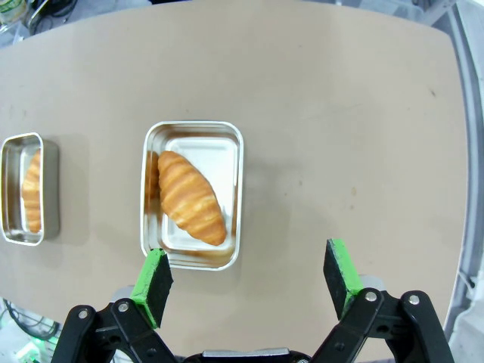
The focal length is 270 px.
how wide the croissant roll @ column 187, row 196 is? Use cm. I'd say 7.0 centimetres.
